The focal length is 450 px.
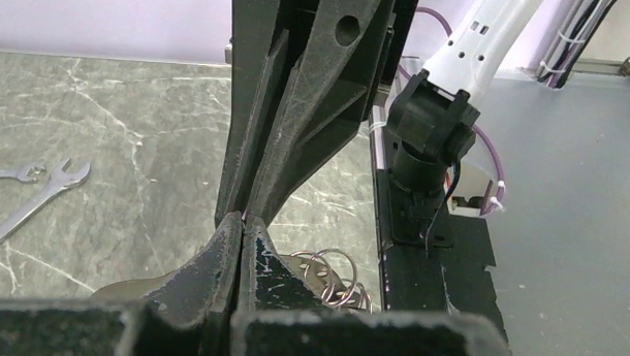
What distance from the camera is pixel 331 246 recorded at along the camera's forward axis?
20.11 inches

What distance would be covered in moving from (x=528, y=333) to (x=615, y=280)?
0.437ft

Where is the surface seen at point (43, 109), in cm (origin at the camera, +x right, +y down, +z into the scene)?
(-40.4, -10.2, 62.0)

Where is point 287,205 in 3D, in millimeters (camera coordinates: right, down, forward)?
(-34, 34, 544)

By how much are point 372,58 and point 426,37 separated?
2.137 feet

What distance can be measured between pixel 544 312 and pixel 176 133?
1.606ft

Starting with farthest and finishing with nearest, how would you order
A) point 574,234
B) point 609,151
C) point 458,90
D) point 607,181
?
point 609,151, point 607,181, point 574,234, point 458,90

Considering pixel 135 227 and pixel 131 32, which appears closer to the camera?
pixel 135 227

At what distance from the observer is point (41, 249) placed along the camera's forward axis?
1.534ft

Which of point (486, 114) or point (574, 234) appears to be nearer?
point (574, 234)

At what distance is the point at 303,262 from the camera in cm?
48.4

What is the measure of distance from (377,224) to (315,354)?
1.692 feet

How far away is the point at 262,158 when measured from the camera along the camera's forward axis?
0.155 metres

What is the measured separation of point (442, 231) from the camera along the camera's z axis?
0.528 metres

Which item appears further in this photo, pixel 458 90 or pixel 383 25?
pixel 458 90

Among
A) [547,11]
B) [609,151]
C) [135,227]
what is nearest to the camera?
[135,227]

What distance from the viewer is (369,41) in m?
0.162

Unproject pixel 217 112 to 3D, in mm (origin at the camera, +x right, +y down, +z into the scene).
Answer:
(-145, -96, 649)

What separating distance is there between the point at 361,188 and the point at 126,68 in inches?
17.20

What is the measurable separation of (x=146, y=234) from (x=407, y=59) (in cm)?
52.6

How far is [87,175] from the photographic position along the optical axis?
0.542 m

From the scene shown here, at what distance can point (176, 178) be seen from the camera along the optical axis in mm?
556

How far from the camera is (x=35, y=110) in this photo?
0.619 meters
